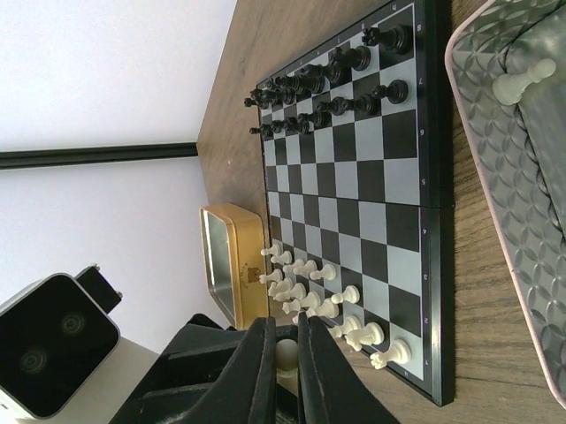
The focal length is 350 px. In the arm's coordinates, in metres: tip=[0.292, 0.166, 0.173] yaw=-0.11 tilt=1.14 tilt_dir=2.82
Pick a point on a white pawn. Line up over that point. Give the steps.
White pawn: at (350, 295)
Going straight down, the gripper lands: right of the image
Error right in the image ≈ -0.150 m
Error up in the image ≈ -0.089 m
Image right, in the arm's axes = (cos(yaw), sin(yaw)) = (cos(-0.11), sin(-0.11)) = (0.994, -0.110)
Image up, in the arm's axes = (-sin(yaw), cos(yaw)) = (0.110, 0.994)
Move = error right × image right + error up × image up = -0.150 × (0.994, -0.110) + (-0.089) × (0.110, 0.994) = (-0.159, -0.072) m
New position = tip + move = (0.292, 0.166) + (-0.159, -0.072) = (0.133, 0.094) m
Distance to move = √((-0.159)² + (-0.072)²) = 0.175 m
Lined up before moving (within 0.02 m)? 0.175 ≥ 0.02, so no
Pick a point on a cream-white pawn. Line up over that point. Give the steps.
Cream-white pawn: at (398, 353)
Going straight down, the gripper lands: right of the image
Error right in the image ≈ -0.092 m
Error up in the image ≈ -0.110 m
Image right, in the arm's axes = (cos(yaw), sin(yaw)) = (cos(-0.11), sin(-0.11)) = (0.994, -0.110)
Image up, in the arm's axes = (-sin(yaw), cos(yaw)) = (0.110, 0.994)
Move = error right × image right + error up × image up = -0.092 × (0.994, -0.110) + (-0.110) × (0.110, 0.994) = (-0.104, -0.099) m
New position = tip + move = (0.292, 0.166) + (-0.104, -0.099) = (0.188, 0.067) m
Distance to move = √((-0.104)² + (-0.099)²) = 0.144 m
Lined up before moving (within 0.02 m)? 0.144 ≥ 0.02, so no
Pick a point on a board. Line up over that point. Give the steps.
Board: at (360, 192)
Going straight down, the gripper lands: right of the image
Error right in the image ≈ -0.152 m
Error up in the image ≈ 0.002 m
Image right, in the arm's axes = (cos(yaw), sin(yaw)) = (cos(-0.11), sin(-0.11)) = (0.994, -0.110)
Image up, in the arm's axes = (-sin(yaw), cos(yaw)) = (0.110, 0.994)
Move = error right × image right + error up × image up = -0.152 × (0.994, -0.110) + 0.002 × (0.110, 0.994) = (-0.151, 0.019) m
New position = tip + move = (0.292, 0.166) + (-0.151, 0.019) = (0.141, 0.185) m
Distance to move = √((-0.151)² + 0.019²) = 0.152 m
Lined up before moving (within 0.02 m)? 0.152 ≥ 0.02, so no
